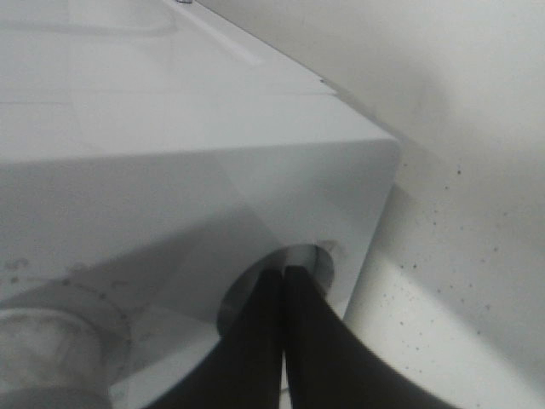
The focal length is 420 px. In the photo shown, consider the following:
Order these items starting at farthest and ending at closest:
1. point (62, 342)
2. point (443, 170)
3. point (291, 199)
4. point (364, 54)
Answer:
point (364, 54), point (443, 170), point (291, 199), point (62, 342)

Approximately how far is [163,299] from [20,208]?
1.42 inches

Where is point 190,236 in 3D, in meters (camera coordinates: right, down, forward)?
(-0.017, 0.010, 0.087)

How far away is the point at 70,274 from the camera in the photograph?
7.6 cm

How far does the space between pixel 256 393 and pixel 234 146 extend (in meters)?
0.043

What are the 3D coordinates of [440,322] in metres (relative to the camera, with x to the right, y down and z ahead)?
(0.049, 0.039, 0.125)

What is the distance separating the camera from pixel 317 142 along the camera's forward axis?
9.4 centimetres

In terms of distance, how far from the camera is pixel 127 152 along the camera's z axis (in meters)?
0.071

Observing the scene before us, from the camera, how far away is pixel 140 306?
0.292 feet

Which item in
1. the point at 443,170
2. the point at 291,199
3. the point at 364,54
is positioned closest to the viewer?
the point at 291,199

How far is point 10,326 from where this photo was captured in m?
0.072

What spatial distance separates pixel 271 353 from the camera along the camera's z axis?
0.079 metres

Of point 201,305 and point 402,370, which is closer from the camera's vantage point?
point 201,305

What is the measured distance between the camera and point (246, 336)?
8.3 centimetres

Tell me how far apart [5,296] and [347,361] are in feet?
0.192

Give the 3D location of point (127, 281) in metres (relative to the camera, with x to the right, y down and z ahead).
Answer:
(-0.029, 0.018, 0.084)

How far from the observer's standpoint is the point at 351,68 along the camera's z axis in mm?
156

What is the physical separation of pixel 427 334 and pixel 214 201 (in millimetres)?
84

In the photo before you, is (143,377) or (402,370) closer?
(143,377)

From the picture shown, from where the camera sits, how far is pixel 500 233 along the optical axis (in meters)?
0.108

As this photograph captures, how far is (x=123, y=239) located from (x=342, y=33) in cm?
11.8

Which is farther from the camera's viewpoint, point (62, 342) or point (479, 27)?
point (479, 27)
